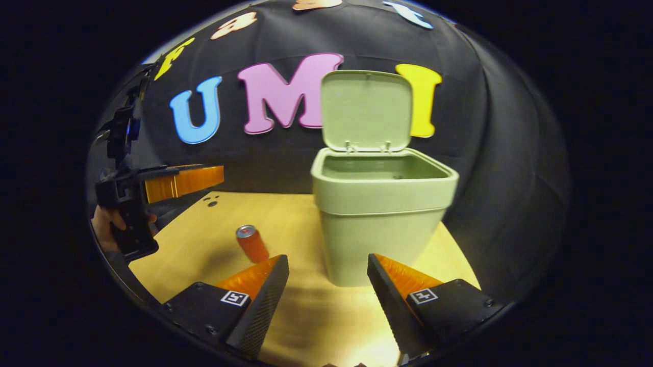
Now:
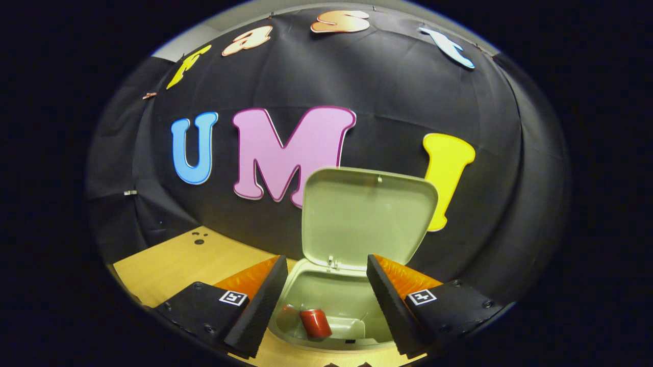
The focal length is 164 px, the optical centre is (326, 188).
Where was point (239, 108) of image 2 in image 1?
[241, 68]
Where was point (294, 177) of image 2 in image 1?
[300, 103]
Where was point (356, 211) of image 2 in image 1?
[359, 98]
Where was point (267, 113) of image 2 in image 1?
[269, 64]
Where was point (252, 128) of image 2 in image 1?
[258, 76]
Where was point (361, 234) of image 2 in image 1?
[367, 115]
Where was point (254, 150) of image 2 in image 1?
[262, 92]
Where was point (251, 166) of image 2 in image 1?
[260, 105]
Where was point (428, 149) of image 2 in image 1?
[401, 72]
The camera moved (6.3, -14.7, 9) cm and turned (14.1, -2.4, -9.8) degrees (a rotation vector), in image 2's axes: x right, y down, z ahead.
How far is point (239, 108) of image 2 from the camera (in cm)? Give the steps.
Same point in image 1: (241, 68)
Lens distortion: too large to triangulate
Depth by eye ~ 38.3 cm
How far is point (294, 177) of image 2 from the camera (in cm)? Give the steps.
Same point in image 1: (300, 103)
Lens distortion: too large to triangulate
Depth by eye ~ 42.7 cm
